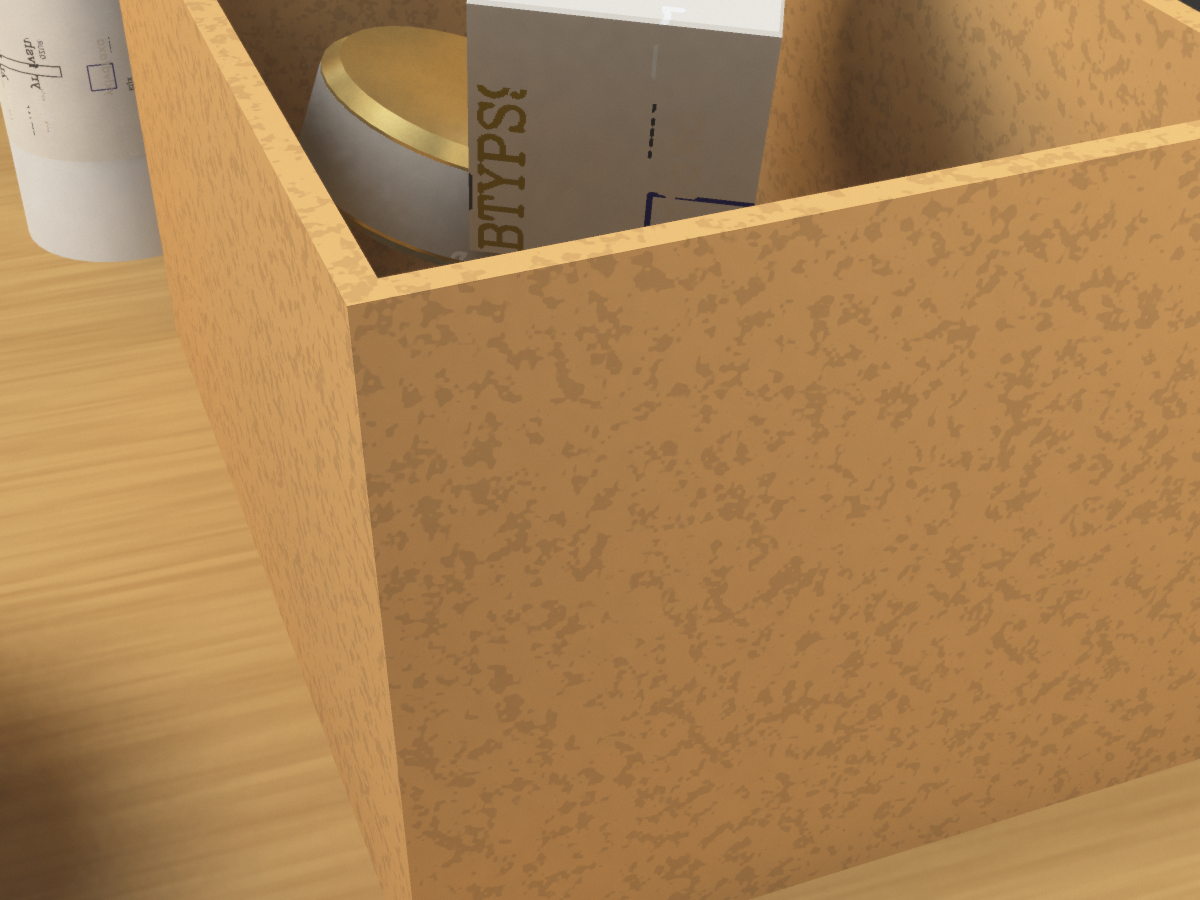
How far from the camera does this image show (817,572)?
0.36m

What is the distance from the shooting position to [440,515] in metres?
0.32

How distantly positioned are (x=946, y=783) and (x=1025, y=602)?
50 millimetres

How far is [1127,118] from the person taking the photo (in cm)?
40.6

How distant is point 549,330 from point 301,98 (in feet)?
1.00

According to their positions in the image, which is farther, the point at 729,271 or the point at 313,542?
the point at 313,542

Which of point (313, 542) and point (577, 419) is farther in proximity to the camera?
point (313, 542)

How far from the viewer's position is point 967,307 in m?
0.34

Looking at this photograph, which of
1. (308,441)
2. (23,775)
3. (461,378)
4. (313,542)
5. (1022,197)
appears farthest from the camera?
(23,775)

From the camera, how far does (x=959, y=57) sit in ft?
1.54

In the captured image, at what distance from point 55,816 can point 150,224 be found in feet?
0.93

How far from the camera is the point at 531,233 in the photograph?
0.44 metres

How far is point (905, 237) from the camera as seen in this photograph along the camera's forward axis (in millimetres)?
321

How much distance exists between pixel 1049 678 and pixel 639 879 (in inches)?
3.99

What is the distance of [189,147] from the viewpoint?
45.4 cm

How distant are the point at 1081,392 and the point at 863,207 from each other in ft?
0.24

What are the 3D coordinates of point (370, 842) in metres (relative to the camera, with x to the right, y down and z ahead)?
(-0.052, 0.089, 0.411)

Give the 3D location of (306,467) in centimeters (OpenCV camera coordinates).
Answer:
(-6.1, 0.4, 37.5)

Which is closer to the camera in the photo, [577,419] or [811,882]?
[577,419]

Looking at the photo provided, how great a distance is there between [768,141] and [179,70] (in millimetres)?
221

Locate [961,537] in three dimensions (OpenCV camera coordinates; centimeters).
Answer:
(7.4, 1.8, 36.7)

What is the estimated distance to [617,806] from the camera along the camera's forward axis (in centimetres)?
37.3

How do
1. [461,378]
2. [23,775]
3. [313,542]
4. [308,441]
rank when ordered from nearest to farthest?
[461,378] < [308,441] < [313,542] < [23,775]
